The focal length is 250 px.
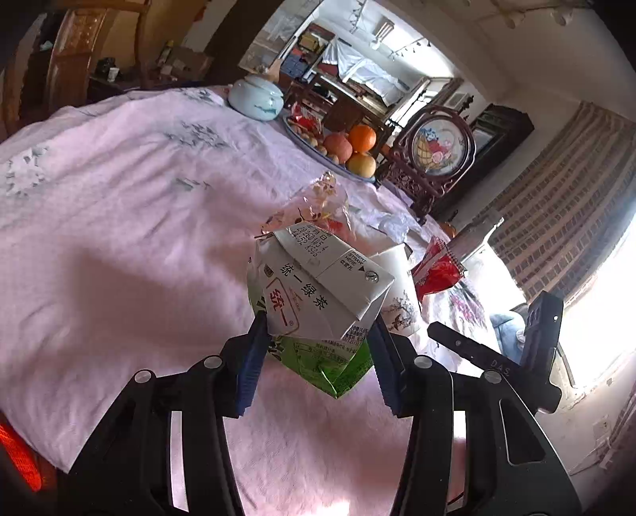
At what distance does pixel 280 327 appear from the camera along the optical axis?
0.11 m

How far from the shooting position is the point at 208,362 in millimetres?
74

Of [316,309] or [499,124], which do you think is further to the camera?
[499,124]

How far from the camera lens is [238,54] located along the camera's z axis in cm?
157.3

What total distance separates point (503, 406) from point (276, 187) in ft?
1.07

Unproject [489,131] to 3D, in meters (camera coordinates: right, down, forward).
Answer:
(1.432, -1.031, 1.499)

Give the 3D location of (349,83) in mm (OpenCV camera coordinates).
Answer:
(597, -3348, 3964)

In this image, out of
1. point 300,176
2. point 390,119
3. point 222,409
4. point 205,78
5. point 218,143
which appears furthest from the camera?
point 390,119

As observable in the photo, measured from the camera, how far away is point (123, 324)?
10.6cm

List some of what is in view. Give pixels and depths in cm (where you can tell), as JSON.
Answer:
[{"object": "crumpled green tea carton", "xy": [318, 301], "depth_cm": 10.5}, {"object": "paper cup", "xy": [399, 293]}]

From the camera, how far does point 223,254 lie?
0.19 m

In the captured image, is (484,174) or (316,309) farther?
(484,174)

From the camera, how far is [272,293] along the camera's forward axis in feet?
0.38

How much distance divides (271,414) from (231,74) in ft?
8.05

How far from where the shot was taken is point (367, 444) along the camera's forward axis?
14.0cm

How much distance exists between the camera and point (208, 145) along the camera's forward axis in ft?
0.96

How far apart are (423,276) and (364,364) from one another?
6.94 inches

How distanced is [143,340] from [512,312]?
1423 mm
